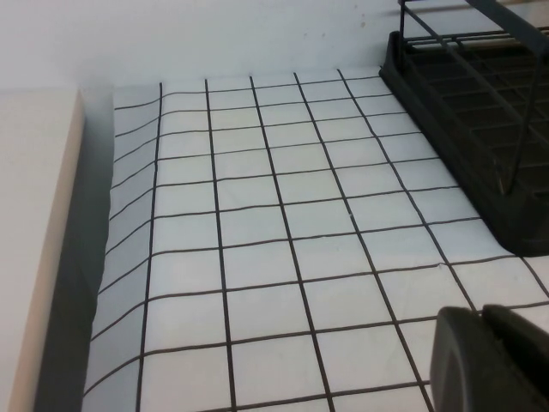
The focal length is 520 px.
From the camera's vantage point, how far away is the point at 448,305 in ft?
1.032

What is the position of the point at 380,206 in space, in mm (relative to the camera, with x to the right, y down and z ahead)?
(76, -3, 380)

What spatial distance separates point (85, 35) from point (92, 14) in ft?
0.066

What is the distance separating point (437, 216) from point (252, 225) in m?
0.132

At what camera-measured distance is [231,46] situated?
1.623 ft

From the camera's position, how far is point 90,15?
17.47 inches

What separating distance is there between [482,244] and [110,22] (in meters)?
0.350

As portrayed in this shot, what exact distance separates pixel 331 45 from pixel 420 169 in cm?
17.7

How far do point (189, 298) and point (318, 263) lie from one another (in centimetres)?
8.5

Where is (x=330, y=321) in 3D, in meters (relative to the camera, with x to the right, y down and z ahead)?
(0.031, 0.064, 0.304)

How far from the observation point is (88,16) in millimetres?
444

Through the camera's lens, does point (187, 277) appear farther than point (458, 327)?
Yes

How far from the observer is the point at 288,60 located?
51.5 centimetres

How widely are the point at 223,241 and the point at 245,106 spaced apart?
0.176 metres

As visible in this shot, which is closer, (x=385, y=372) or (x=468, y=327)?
(x=468, y=327)

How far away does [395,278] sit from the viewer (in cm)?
33.0

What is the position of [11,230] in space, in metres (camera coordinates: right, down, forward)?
(-0.174, 0.013, 0.346)

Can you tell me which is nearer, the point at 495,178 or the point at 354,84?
the point at 495,178

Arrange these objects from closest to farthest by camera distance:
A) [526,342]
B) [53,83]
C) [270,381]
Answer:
[526,342] → [270,381] → [53,83]

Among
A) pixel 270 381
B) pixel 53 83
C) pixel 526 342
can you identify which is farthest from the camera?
pixel 53 83

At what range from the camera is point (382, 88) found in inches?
20.04

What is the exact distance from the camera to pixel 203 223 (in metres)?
0.363

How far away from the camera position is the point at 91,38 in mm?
456
